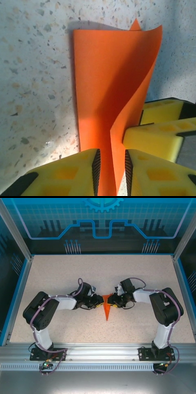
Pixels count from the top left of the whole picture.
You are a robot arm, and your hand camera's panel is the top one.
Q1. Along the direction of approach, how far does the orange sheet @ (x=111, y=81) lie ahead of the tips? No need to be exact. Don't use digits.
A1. four centimetres

